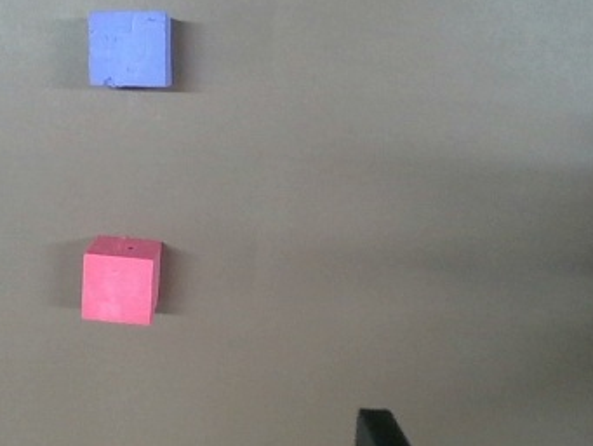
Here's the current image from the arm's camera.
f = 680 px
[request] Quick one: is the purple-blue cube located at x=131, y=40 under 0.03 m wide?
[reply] no
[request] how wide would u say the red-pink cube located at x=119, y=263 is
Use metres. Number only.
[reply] 0.062
